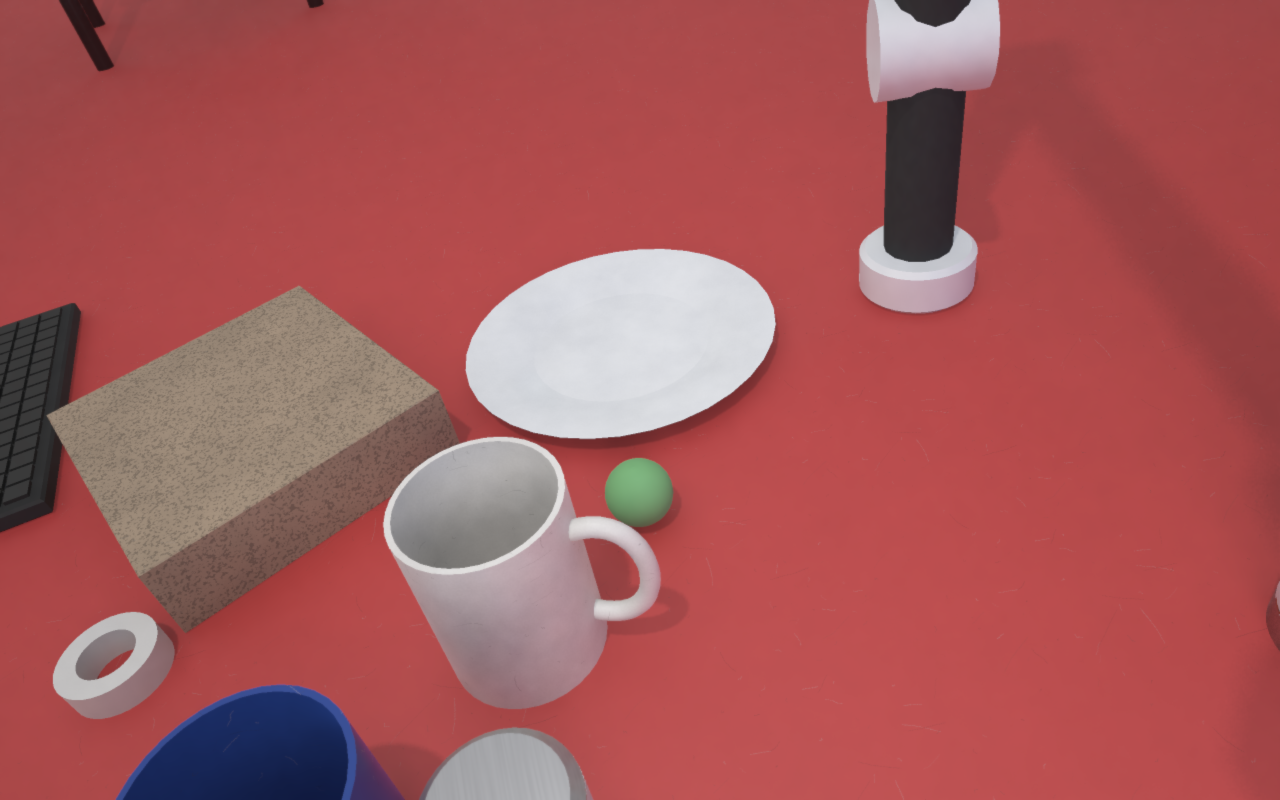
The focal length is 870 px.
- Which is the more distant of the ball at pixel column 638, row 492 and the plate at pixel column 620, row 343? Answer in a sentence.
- Seen from the camera, of the ball at pixel column 638, row 492 and the plate at pixel column 620, row 343 the further one is the plate.
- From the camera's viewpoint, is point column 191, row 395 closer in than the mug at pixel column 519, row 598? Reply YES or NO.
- NO
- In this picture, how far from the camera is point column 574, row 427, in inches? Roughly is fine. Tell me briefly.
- Point column 574, row 427 sits 22in from the camera.
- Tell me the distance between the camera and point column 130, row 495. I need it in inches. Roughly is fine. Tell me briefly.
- Measured from the camera, point column 130, row 495 is 20in away.
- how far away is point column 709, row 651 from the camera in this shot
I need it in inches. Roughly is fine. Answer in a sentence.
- The camera sees point column 709, row 651 at a depth of 17in.
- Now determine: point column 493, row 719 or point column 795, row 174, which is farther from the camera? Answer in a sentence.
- Of point column 493, row 719 and point column 795, row 174, the camera is farther from point column 795, row 174.
